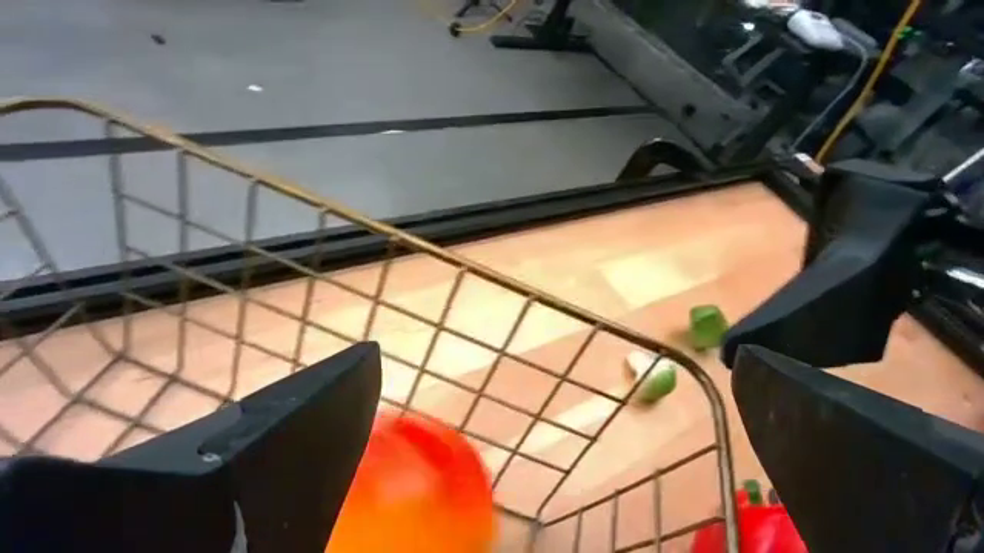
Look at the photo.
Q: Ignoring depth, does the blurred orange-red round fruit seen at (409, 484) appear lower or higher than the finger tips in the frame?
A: The blurred orange-red round fruit seen at (409, 484) is lower in the frame.
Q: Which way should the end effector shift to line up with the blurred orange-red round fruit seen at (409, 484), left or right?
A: Hmm, left.
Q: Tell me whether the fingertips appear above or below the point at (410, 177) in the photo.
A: In the photo, the fingertips are below the point at (410, 177).
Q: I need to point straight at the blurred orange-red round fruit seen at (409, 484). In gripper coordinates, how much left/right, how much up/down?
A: It's 3.9 cm left and 6.5 cm down in the gripper's frame.
